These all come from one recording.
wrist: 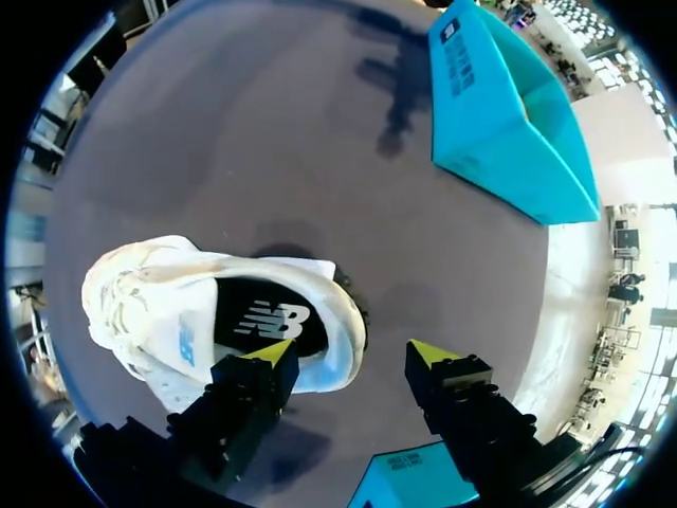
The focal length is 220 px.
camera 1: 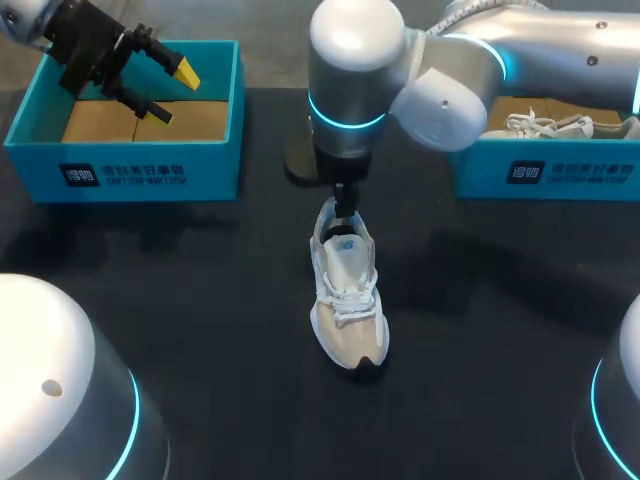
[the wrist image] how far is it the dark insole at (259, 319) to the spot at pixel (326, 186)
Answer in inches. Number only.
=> 5.4
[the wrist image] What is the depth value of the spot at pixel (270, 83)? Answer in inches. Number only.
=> 7.4
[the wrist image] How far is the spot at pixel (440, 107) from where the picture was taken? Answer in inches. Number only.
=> 9.0
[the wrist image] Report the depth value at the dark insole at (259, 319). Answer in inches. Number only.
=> 6.1
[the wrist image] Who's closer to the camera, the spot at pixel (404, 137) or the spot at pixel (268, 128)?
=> spot at pixel (268, 128)
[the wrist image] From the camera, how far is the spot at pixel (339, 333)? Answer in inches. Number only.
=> 4.1
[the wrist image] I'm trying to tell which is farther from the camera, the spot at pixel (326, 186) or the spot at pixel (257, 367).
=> spot at pixel (326, 186)
